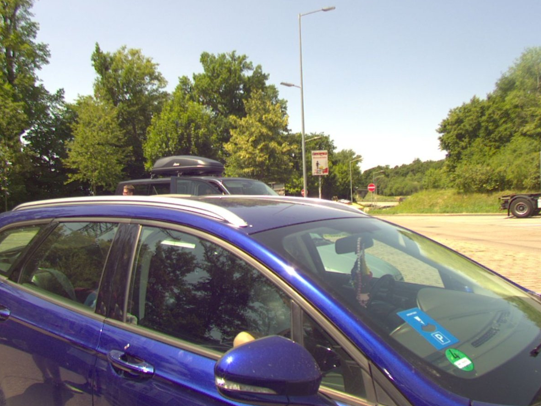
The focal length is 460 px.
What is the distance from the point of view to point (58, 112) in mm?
41331

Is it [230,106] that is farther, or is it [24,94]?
[230,106]

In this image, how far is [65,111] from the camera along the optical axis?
46253mm

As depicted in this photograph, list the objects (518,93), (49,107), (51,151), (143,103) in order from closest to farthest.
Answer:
(51,151), (49,107), (518,93), (143,103)

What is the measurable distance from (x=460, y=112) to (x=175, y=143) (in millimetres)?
33868

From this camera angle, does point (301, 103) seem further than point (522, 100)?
No

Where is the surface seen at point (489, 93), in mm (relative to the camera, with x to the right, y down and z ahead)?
(23537, -11499, 51328)

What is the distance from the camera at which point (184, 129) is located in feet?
114

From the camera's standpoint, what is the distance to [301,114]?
27298 mm

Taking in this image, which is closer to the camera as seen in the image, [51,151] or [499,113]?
[51,151]

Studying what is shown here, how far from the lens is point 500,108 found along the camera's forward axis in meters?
50.3

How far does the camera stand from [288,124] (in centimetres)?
2424

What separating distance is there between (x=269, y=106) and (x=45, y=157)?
25.3 m

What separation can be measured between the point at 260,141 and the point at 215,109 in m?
49.7

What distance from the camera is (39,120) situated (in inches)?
1456

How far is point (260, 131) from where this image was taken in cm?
2364

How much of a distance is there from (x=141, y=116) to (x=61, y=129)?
12.2m

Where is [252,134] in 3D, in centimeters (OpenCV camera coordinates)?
(-100, -352, 2422)

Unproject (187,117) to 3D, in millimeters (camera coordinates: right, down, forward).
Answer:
(-6480, -6394, 34878)

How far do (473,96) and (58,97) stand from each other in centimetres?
4200

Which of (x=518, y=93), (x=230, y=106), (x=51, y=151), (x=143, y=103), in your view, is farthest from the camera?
(x=230, y=106)

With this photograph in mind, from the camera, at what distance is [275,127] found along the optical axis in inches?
1003

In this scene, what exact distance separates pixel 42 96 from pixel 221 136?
1208 inches
